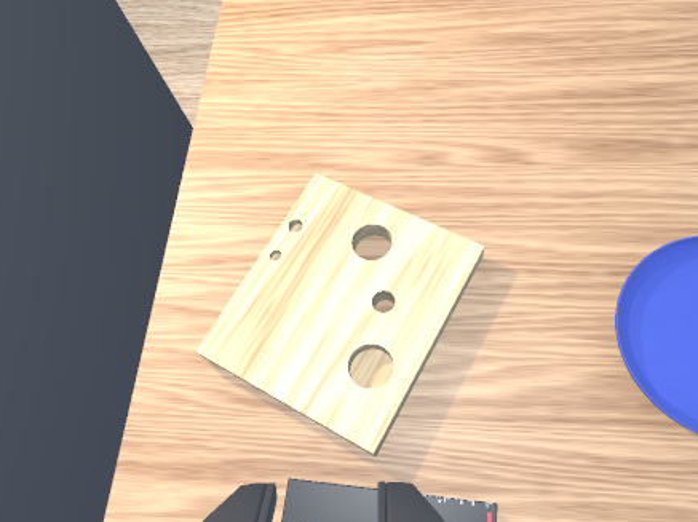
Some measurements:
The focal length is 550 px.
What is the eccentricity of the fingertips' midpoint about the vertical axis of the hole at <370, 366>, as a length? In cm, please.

roughly 9.4 cm

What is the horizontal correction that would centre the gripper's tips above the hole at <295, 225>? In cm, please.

roughly 22.3 cm

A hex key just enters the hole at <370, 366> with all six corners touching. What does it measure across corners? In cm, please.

roughly 3.3 cm

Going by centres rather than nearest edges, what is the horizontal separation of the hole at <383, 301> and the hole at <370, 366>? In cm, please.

roughly 5.0 cm

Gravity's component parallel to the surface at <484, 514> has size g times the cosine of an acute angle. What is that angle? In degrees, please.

roughly 90 degrees

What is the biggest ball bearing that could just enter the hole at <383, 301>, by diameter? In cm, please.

roughly 1.8 cm

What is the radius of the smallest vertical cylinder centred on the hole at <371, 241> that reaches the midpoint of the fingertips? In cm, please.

roughly 19.3 cm

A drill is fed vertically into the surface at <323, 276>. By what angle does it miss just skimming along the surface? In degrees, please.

roughly 90 degrees

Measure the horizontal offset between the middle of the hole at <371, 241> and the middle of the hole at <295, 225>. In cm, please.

roughly 6.4 cm

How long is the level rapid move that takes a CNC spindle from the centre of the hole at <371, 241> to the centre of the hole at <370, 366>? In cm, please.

roughly 9.9 cm

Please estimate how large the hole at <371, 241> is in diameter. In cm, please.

roughly 3.2 cm

